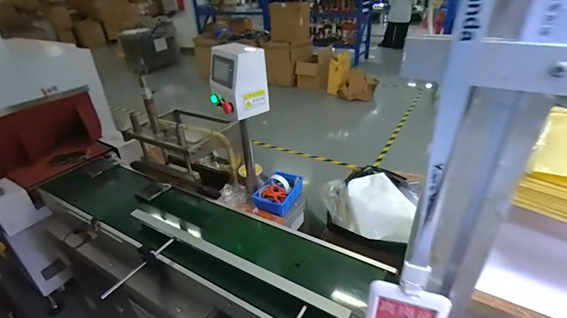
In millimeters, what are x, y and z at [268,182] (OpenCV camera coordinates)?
(-57, 91, 1202)

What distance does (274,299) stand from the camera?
85.8cm

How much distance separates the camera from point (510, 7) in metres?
0.165

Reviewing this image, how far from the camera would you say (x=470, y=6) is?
6.34 inches

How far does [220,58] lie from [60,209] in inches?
33.43

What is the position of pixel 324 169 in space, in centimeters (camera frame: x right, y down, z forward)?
(34.7, 8.5, 263.0)

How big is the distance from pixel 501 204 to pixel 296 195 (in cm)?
99.3

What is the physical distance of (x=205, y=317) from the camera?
2.713 feet

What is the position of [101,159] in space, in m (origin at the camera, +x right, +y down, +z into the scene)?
(-0.769, 0.003, 1.316)

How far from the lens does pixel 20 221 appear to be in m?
1.179

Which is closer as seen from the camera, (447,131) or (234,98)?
(447,131)

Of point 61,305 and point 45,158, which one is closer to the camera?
point 45,158

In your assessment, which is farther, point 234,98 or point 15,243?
point 15,243

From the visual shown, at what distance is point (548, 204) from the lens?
0.326 meters

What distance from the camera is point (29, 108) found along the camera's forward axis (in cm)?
115.8

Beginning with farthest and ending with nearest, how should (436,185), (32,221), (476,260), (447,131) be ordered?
(32,221)
(476,260)
(436,185)
(447,131)

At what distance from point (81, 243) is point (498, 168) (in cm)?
120.5

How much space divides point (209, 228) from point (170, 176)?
0.250 metres

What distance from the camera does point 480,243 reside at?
23.8 centimetres

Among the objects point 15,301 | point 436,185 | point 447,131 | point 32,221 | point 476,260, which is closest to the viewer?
point 447,131

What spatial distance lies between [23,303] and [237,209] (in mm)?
1172

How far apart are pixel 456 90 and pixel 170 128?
1.057 meters

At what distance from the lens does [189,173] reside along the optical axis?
1140mm
